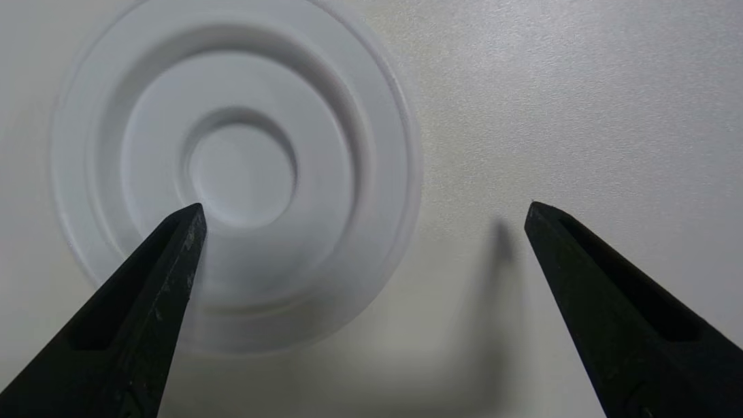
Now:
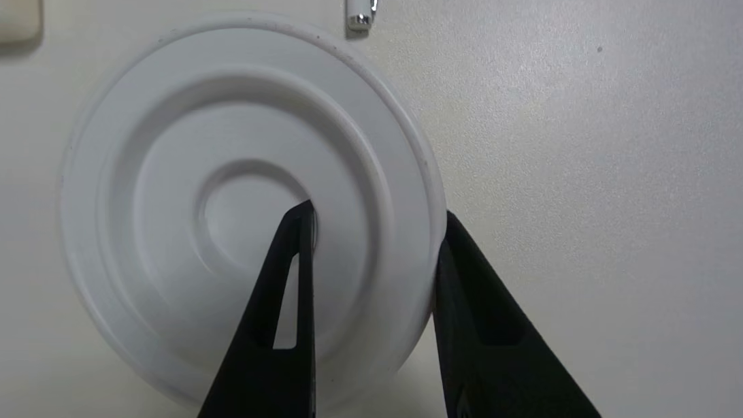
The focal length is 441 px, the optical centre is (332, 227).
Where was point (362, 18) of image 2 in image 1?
out of view
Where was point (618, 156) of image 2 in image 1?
[659, 46]
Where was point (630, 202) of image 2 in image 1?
[673, 101]
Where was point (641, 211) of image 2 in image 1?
[686, 111]
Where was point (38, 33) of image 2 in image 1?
out of view
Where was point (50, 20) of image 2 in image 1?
out of view
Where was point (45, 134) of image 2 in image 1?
out of view
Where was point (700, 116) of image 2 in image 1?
out of view
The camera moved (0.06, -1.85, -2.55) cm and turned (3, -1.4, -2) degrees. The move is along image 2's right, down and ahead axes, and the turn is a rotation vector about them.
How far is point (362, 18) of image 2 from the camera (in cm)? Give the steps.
Match in image 1: out of view, so can't triangulate
Depth ≈ 16.0 cm
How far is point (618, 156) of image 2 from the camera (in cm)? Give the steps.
Match in image 1: (659, 46)
Lens distortion: small
Without the rotation = (659, 46) rotated by (-3, 1.4, 2) degrees = (675, 81)
Shift in y = 81 − 156 = -75 px
Pixels from centre = 81 − 227 = -146 px
Depth = (focal length × move down − pixels from centre × move ahead) ÷ shift = (441 × (-1.85) − (-146) × (-2.55)) ÷ (-75) = (-815.85 − 372.3) ÷ (-75) = -1188.15 ÷ (-75) = 15.8 cm
